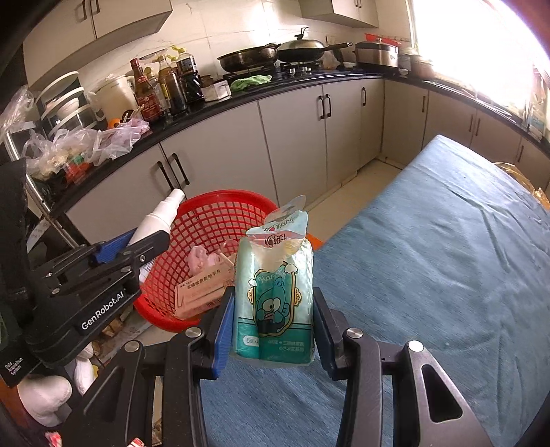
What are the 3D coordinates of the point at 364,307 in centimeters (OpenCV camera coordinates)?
(7.8, 5.8, 15.8)

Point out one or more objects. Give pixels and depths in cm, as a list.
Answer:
- table (447,258): 16.8 cm
- flat carton (203,292): 25.7 cm
- teal tissue pack (273,292): 10.5 cm
- grey cabinets (220,151): 69.6 cm

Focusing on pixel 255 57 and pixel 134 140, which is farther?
pixel 255 57

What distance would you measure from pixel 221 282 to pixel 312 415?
18.9cm

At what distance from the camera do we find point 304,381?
12.8 cm

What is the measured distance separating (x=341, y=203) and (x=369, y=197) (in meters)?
0.210

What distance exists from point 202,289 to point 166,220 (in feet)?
0.394

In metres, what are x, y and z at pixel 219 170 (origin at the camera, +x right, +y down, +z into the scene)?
(-0.191, -0.249, 0.737)

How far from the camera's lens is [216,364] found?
0.217 ft

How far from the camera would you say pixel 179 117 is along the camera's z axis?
55.3cm

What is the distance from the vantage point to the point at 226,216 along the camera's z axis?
0.319 metres

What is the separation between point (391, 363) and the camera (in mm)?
62

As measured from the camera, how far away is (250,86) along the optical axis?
0.685 metres

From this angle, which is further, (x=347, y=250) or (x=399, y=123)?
(x=399, y=123)

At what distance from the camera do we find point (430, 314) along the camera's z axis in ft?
0.452

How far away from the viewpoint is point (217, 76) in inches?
34.74

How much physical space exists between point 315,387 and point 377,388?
0.328 feet

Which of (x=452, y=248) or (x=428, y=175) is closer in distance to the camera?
(x=452, y=248)
